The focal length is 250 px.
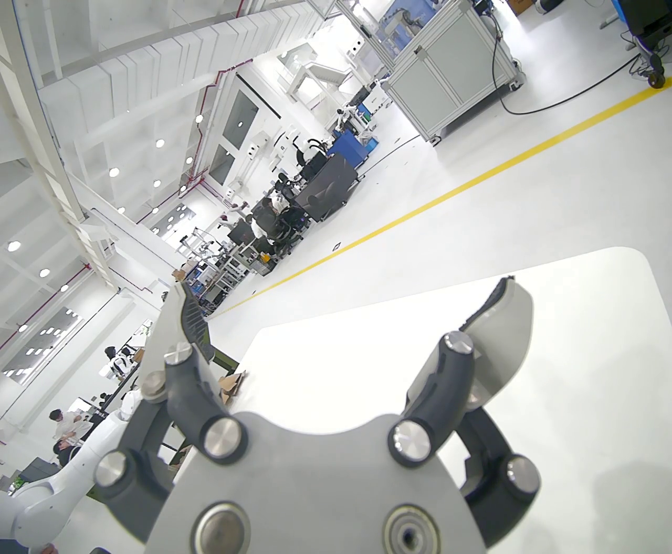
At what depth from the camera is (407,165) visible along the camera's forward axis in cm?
312.1

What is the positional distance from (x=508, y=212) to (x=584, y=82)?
117.5 cm

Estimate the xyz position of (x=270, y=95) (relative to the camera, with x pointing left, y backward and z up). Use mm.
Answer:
(1525, -5908, 4042)

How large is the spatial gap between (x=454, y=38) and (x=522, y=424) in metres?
3.07

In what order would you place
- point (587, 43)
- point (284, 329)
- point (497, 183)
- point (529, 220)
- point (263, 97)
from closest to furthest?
1. point (284, 329)
2. point (529, 220)
3. point (497, 183)
4. point (587, 43)
5. point (263, 97)

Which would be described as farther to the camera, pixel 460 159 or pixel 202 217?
pixel 202 217

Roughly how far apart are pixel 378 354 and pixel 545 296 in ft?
0.82

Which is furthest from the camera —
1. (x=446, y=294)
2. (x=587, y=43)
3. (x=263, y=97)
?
(x=263, y=97)

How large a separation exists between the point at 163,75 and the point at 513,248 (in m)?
5.77

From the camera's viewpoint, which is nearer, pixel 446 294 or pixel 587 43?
pixel 446 294

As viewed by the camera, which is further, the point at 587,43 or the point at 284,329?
the point at 587,43

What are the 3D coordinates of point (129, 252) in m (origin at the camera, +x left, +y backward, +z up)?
(3.508, -4.148, 0.191)

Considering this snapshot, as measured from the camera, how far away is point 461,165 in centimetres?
206.1

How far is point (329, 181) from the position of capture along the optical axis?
3618 millimetres

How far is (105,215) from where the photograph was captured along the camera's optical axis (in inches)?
159.13

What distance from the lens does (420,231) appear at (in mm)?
1841

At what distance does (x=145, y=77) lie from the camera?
12.576ft

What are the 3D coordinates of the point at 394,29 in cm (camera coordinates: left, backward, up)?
(-89.8, -351.1, 345.7)

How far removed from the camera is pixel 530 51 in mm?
2529

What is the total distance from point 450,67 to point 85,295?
276.56 inches

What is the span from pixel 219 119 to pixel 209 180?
1519 millimetres

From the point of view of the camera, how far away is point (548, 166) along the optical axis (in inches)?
50.05

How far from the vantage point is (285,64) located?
6255 mm
